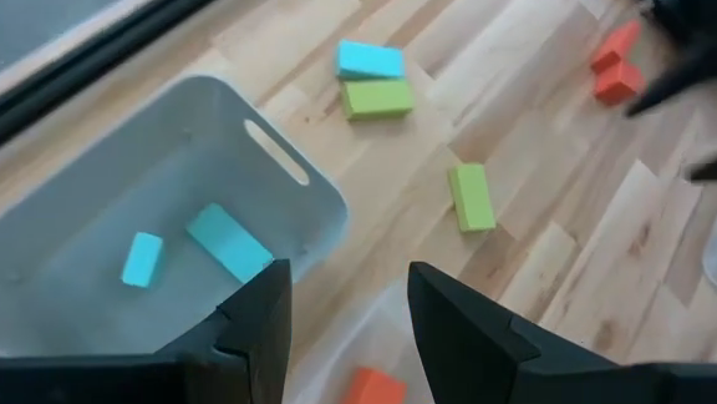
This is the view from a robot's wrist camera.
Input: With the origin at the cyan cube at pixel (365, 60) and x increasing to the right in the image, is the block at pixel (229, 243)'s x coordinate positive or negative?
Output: negative
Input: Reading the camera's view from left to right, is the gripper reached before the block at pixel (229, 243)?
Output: no
